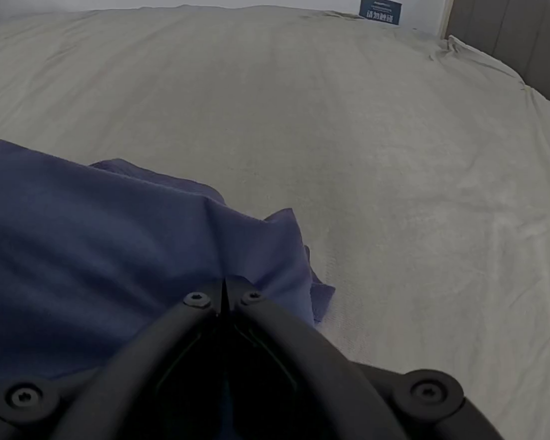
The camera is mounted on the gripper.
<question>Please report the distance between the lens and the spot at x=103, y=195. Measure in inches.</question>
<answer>That's 4.4 in.</answer>
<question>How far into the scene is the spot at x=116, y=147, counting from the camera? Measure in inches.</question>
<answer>Close to 7.7 in.</answer>
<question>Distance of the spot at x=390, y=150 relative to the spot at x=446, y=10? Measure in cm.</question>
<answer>I'd say 108.6 cm.</answer>
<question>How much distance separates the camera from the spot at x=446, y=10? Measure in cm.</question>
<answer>Around 79.5 cm.</answer>
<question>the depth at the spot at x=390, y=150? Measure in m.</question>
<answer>0.252 m, roughly.</answer>
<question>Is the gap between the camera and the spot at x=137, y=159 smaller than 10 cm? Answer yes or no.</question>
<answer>no</answer>
